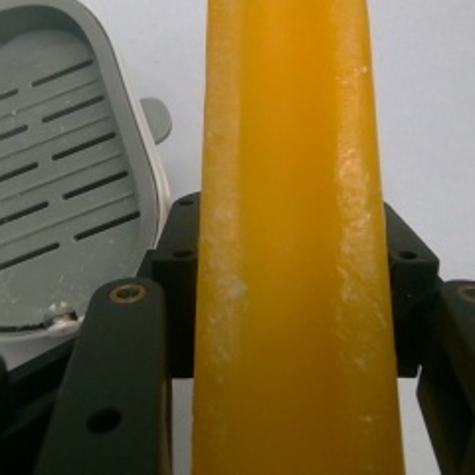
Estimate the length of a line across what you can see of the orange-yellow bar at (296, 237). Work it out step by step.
Real size: about 3.3 cm
Opposite edges: (202, 237), (384, 237)
Size in pixels = 384 - 202 = 182 px
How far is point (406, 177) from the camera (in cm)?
22.8
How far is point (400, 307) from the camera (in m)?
0.083
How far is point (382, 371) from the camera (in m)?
0.070
